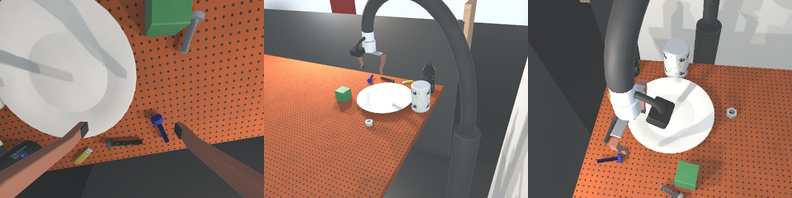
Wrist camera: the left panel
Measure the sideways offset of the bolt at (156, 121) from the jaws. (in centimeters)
4.8 cm to the right
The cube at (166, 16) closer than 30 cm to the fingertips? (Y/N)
Y
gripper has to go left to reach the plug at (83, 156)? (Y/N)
Y
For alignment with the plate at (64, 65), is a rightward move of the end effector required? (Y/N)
N
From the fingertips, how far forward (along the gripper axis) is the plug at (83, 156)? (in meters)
approximately 0.076 m
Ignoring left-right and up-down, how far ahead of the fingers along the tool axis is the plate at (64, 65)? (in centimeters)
approximately 8.2 cm
